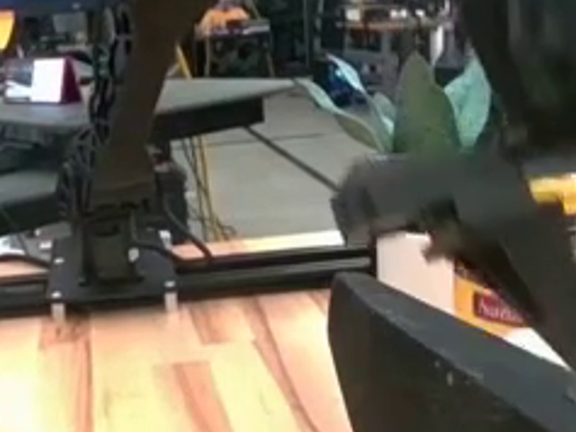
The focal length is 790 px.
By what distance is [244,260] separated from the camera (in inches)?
33.02

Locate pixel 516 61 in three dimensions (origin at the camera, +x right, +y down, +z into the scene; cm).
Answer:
(6.8, -4.8, 26.5)

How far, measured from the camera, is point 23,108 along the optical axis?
1.209m

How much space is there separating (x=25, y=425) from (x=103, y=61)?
0.924 feet

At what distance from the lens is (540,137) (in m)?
0.265

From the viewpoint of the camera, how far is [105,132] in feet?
2.114

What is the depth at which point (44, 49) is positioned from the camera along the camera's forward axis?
1.349m

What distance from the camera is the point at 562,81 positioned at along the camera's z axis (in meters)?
0.255

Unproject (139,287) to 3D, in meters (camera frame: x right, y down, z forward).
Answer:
(-0.143, 0.070, 0.759)

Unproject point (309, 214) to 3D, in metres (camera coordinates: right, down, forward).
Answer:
(0.073, -0.007, 3.398)

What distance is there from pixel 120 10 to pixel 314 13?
475.9 cm

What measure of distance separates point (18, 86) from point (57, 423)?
87.1cm

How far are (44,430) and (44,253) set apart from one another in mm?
378

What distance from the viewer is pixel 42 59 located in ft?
4.074

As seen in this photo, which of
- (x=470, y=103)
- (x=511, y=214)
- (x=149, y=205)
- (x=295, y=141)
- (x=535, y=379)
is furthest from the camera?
(x=295, y=141)

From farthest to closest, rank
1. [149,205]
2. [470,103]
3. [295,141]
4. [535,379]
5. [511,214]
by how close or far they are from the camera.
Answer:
[295,141] → [149,205] → [470,103] → [511,214] → [535,379]

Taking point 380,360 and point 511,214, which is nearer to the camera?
point 380,360

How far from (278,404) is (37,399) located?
177 millimetres

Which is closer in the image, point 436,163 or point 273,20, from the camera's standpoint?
point 436,163

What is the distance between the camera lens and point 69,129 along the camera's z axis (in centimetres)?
100.9

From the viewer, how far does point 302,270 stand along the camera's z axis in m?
0.813

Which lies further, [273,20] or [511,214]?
[273,20]

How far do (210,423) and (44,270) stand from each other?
346mm
